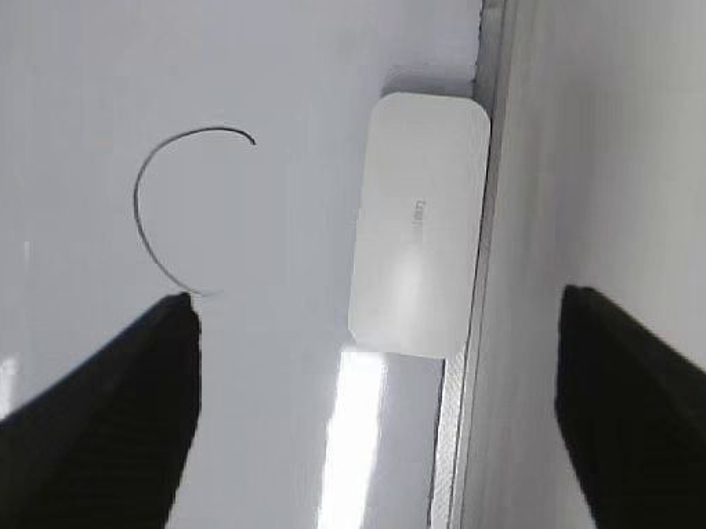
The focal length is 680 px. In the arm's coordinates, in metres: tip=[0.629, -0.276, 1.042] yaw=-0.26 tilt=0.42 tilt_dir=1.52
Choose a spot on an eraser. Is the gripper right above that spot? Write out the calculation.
Eraser: at (416, 221)
Going straight down, the gripper lands at: (406, 234)
Gap right in the picture ≈ 0.005 m
Gap up in the picture ≈ 0.007 m
Picture right, in the arm's axes = (cos(yaw), sin(yaw)) = (cos(-0.26), sin(-0.26)) = (0.966, -0.257)
Picture up, in the arm's axes = (-sin(yaw), cos(yaw)) = (0.257, 0.966)
Move = gap right × picture right + gap up × picture up = 0.005 × (0.966, -0.257) + 0.007 × (0.257, 0.966) = (0.007, 0.005) m
Target = tip + move = (0.629, -0.276) + (0.007, 0.005) = (0.636, -0.271) m
Length of the move = √(0.007² + 0.005²) = 0.009 m
Lined up (within 0.02 m)? 0.009 < 0.02, so yes
